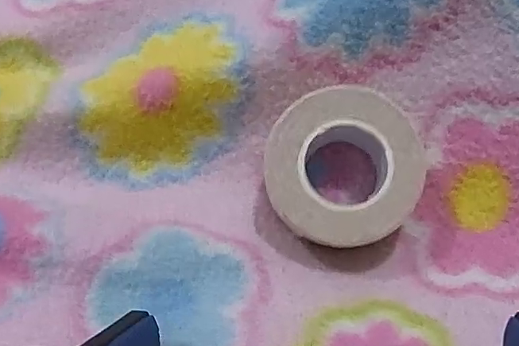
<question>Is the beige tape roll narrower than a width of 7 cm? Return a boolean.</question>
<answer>True</answer>
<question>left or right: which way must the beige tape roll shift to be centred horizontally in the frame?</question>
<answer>left</answer>
